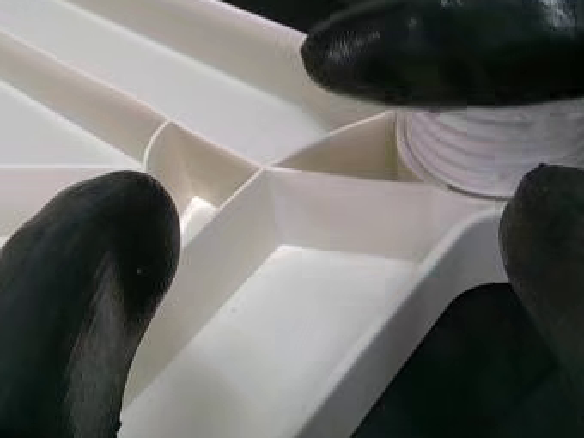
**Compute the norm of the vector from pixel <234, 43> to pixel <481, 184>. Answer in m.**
0.110 meters.

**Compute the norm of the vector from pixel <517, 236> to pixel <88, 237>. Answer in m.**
0.058 meters.

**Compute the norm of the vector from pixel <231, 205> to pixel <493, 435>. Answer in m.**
0.088 meters.

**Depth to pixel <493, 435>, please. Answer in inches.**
6.8 inches.

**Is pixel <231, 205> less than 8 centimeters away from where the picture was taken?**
Nope.

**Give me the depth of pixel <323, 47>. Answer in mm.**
152 millimeters.

